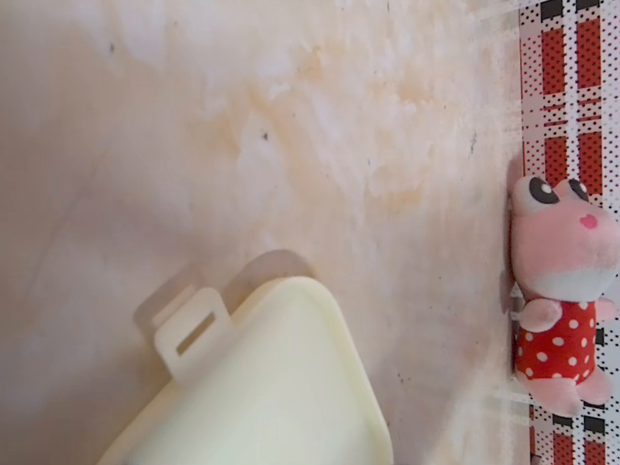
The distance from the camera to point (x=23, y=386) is 7.6 centimetres.
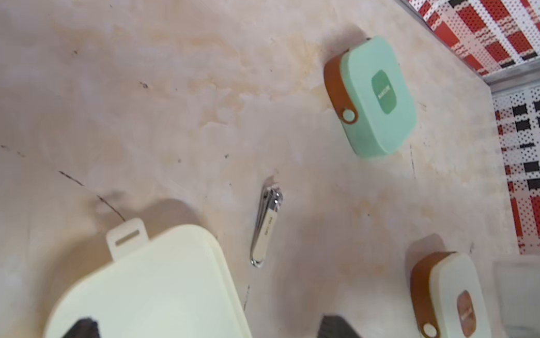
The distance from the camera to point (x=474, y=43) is 70.0 centimetres.
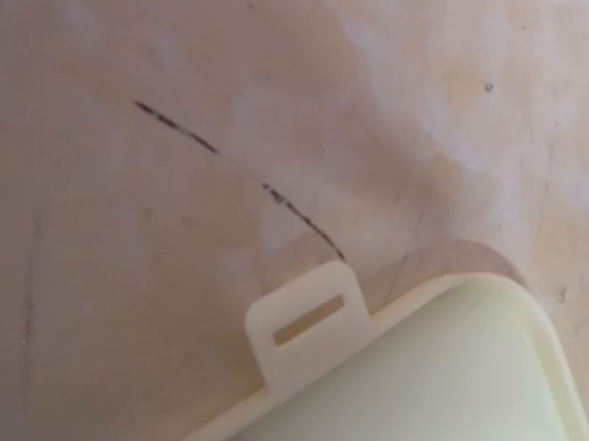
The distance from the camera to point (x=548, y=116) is 13.5 centimetres.
